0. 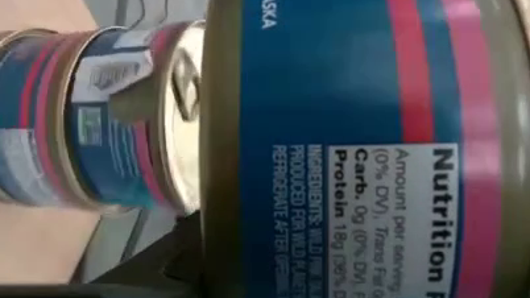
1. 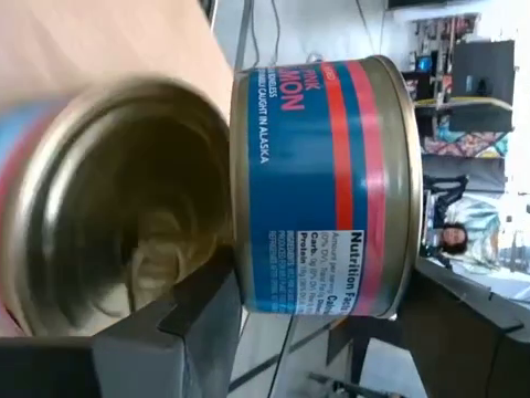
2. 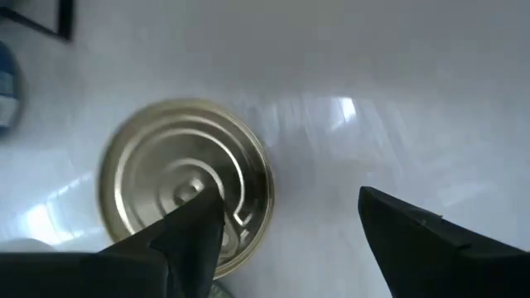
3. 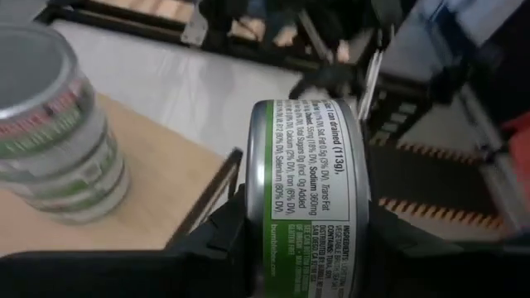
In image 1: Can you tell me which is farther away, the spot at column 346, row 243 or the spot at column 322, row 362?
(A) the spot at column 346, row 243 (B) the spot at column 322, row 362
B

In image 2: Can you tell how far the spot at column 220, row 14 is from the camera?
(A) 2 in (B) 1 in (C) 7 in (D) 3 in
C

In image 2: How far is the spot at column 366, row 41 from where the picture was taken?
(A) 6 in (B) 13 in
A

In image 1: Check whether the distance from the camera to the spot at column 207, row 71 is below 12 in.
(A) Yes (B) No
A

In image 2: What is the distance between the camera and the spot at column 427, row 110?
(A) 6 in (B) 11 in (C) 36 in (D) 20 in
A

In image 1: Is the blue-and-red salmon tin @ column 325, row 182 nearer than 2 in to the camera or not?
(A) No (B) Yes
A

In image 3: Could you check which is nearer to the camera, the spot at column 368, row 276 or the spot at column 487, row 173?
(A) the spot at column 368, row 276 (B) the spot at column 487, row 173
A

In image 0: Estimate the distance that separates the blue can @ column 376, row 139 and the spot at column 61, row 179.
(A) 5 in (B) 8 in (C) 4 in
A

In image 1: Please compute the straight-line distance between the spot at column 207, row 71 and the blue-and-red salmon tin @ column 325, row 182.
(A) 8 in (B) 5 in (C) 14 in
B

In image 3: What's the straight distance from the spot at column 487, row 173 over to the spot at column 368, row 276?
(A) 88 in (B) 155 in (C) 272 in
A

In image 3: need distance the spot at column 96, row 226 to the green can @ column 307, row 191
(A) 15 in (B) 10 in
B

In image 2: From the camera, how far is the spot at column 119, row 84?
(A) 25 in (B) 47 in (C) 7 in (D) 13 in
C

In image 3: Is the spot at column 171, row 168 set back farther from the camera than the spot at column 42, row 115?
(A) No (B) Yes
B

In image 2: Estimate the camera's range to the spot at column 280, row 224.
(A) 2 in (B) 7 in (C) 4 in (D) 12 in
B

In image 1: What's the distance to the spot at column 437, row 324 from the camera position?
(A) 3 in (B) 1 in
A

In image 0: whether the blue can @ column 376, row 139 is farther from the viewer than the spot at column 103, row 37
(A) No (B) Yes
A

